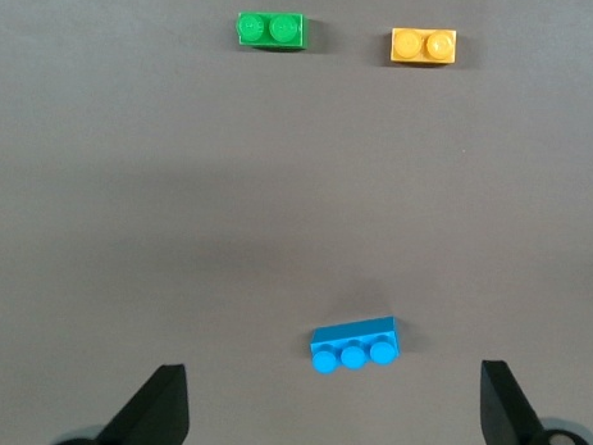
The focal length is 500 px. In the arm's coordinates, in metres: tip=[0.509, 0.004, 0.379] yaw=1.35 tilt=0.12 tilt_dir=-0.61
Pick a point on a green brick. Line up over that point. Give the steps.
Green brick: at (263, 30)
Going straight down, the gripper lands at: (374, 169)
Gap right in the image ≈ -0.103 m
Gap up in the image ≈ 0.146 m
Image right, in the arm's axes = (cos(yaw), sin(yaw)) = (cos(1.35), sin(1.35)) = (0.219, 0.976)
Image up, in the arm's axes = (-sin(yaw), cos(yaw)) = (-0.976, 0.219)
Move = gap right · image right + gap up · image up = -0.103 · (0.219, 0.976) + 0.146 · (-0.976, 0.219) = (-0.165, -0.069) m
Goal = tip + move = (0.509, 0.004) + (-0.165, -0.069) = (0.344, -0.065) m
Length of the move = √((-0.165)² + (-0.069)²) = 0.179 m
Lined up before moving (within 0.02 m)? 0.179 ≥ 0.02, so no
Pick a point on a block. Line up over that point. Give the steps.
Block: at (356, 344)
Going straight down, the gripper lands at: (374, 169)
Gap right in the image ≈ -0.022 m
Gap up in the image ≈ -0.186 m
Image right, in the arm's axes = (cos(yaw), sin(yaw)) = (cos(1.35), sin(1.35)) = (0.219, 0.976)
Image up, in the arm's axes = (-sin(yaw), cos(yaw)) = (-0.976, 0.219)
Move = gap right · image right + gap up · image up = -0.022 · (0.219, 0.976) + (-0.186) · (-0.976, 0.219) = (0.177, -0.062) m
Goal = tip + move = (0.509, 0.004) + (0.177, -0.062) = (0.686, -0.058) m
Length of the move = √(0.177² + (-0.062)²) = 0.188 m
Lined up before moving (within 0.02 m)? 0.188 ≥ 0.02, so no
